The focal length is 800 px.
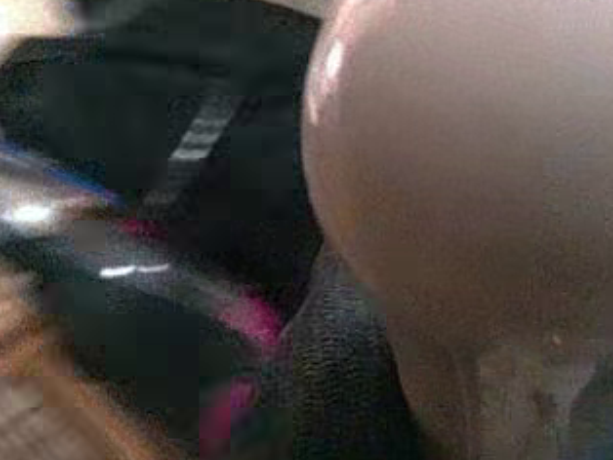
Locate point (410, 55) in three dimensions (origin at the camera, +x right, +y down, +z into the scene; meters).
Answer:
(0.007, -0.011, 0.052)

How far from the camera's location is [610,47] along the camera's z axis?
4.7 centimetres

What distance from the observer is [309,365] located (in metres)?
0.07

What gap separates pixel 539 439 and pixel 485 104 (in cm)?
2.6

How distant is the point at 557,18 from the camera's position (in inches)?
1.88

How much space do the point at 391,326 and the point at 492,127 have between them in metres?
0.02

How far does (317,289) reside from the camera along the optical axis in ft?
0.24

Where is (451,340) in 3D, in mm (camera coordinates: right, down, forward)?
(10, 8, 55)

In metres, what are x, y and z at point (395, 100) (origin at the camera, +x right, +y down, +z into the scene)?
(0.006, -0.009, 0.053)

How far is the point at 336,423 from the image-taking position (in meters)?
0.06

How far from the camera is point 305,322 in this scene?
70 mm

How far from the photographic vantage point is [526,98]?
4.9cm

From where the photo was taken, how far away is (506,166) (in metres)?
0.05

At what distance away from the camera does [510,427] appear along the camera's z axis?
0.06 meters
